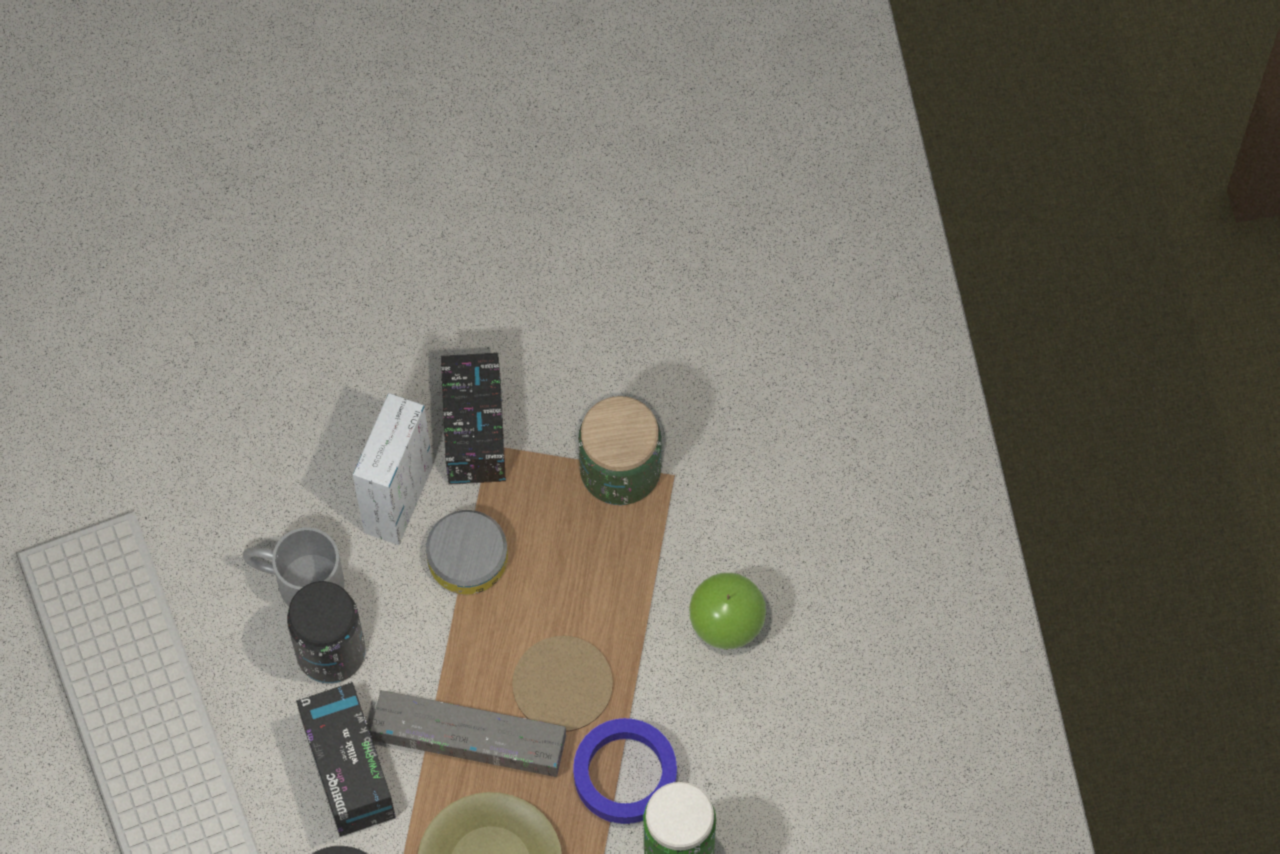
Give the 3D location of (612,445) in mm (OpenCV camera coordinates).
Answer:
(-28, 19, 3829)

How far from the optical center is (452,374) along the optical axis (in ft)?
12.803

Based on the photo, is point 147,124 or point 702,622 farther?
point 147,124

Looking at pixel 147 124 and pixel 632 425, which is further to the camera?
pixel 147 124

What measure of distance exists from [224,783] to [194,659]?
0.145 metres

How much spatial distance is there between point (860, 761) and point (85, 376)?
93.1 cm

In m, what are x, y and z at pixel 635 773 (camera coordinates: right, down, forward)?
(-0.005, 0.357, 3.808)

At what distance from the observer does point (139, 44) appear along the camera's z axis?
13.572ft

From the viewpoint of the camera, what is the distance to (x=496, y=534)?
386.9 centimetres

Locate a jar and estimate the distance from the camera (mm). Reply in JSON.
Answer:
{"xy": [326, 632], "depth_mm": 3735}

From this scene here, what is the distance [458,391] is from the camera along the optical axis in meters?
3.895

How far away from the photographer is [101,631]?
385.1 centimetres

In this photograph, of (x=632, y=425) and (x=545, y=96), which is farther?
(x=545, y=96)

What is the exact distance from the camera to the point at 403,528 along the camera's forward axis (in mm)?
3897

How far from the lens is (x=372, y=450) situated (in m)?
3.766

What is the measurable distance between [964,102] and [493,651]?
1439 millimetres

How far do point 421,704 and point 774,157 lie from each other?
746mm

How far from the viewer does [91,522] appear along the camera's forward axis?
12.849 ft
